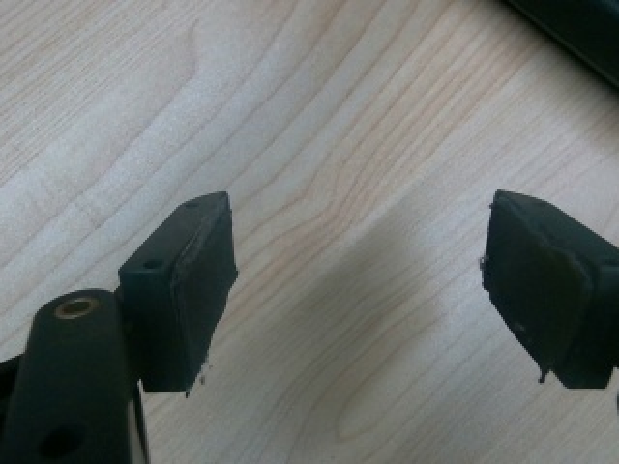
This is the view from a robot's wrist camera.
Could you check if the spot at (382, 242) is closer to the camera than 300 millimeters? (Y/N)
Y.

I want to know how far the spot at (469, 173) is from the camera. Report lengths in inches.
5.4 inches.

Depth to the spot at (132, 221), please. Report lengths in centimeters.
13.8 centimeters.

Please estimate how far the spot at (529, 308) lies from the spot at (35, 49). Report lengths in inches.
6.5 inches.

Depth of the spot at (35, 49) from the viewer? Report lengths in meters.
0.142 meters.

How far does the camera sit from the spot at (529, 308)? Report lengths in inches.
3.4 inches.

